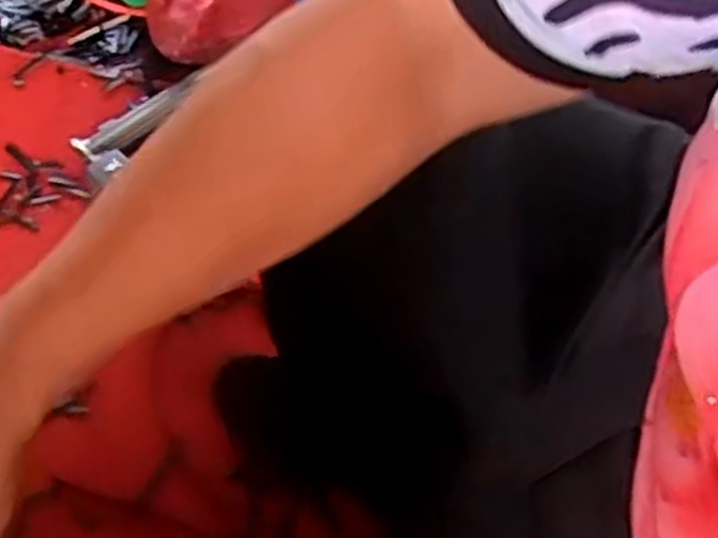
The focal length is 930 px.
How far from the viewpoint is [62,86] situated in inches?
41.83

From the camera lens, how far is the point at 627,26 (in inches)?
10.40

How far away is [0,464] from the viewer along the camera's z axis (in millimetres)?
308

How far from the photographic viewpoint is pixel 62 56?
3.608 feet

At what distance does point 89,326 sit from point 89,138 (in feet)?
2.400

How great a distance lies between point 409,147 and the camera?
0.331 metres

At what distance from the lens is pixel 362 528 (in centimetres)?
79.7

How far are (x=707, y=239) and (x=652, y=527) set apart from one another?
92mm

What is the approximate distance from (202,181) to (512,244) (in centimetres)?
57.0

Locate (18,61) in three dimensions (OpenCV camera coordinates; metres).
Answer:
(-0.413, -0.252, 1.083)

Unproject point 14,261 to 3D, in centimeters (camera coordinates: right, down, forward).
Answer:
(-35.8, -0.8, 94.1)

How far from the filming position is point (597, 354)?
0.381 m

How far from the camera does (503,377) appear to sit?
848mm

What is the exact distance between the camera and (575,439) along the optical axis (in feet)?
1.182

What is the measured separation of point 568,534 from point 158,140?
0.209m

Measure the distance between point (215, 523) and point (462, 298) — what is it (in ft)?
0.954

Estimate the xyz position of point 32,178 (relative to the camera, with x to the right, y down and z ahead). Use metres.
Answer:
(-0.363, -0.101, 1.003)
